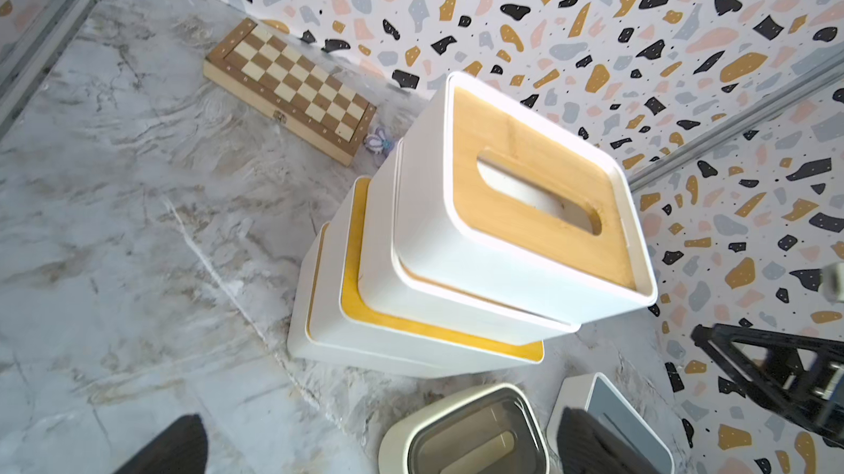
<question>Looking at this frame, should the TCP go left to align with the white box at (506,190)? Answer in JSON.</question>
<answer>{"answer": false}</answer>
<question>Quick check: fingertips to the white box at (506,190), along the approach axis, how far? Answer in cm. Answer in JSON.</question>
<answer>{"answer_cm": 16.4}</answer>
